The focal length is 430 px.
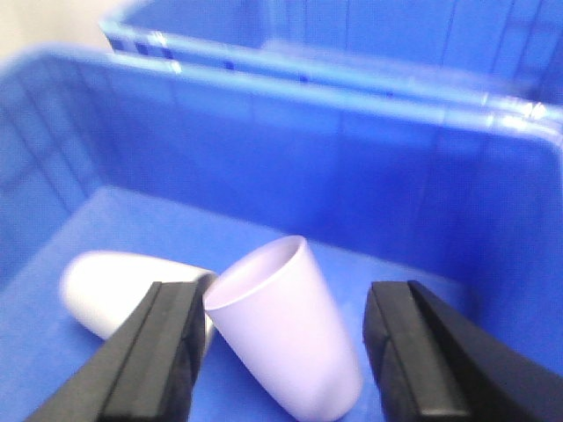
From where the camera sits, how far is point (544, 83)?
1.710 ft

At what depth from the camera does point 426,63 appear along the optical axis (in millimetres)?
594

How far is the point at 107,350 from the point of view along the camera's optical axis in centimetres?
8.5

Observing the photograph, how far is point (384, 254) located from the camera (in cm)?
38.2

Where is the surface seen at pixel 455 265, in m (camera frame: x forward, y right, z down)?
(0.358, 0.144, 0.056)

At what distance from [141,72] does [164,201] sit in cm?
15.3

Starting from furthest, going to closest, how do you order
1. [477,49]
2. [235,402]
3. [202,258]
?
1. [477,49]
2. [202,258]
3. [235,402]

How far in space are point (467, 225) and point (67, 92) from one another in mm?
352

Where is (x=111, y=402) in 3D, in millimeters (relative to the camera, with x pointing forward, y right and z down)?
(71, -27, 33)

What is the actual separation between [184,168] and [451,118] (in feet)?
0.780

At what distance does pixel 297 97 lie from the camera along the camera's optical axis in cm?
30.4

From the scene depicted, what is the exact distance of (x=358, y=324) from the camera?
34.7 cm

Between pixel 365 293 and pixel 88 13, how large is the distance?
38.4 cm

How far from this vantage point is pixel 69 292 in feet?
1.082

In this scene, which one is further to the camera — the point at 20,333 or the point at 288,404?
the point at 20,333

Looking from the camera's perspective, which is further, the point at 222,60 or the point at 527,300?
the point at 222,60

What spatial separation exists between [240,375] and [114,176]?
0.250 meters

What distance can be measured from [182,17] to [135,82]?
170 millimetres

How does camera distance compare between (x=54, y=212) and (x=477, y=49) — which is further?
(x=477, y=49)

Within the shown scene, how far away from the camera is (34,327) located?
369mm

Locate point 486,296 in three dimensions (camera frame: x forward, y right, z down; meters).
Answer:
(0.334, 0.158, 0.076)

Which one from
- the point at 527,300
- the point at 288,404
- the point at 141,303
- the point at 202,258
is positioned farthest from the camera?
the point at 202,258

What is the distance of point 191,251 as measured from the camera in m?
0.411
